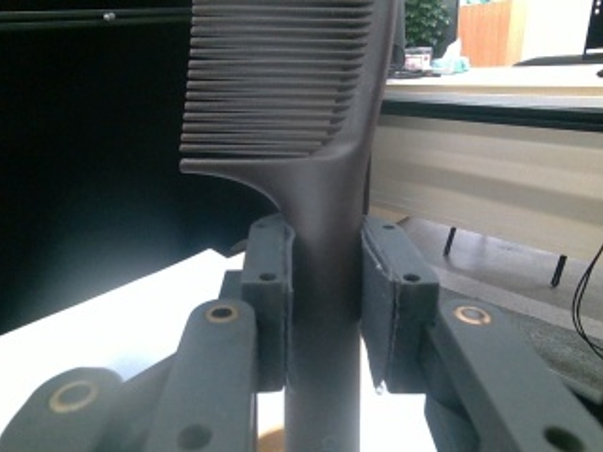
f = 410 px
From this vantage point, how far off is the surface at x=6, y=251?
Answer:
Close to 91.3 centimetres.
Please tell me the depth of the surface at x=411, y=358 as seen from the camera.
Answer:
That's 7.6 centimetres.
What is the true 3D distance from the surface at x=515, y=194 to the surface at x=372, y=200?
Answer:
Looks like 60.7 centimetres.
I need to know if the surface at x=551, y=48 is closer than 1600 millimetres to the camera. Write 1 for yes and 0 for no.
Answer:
0
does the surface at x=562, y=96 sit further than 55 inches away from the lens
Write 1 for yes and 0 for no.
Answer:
0
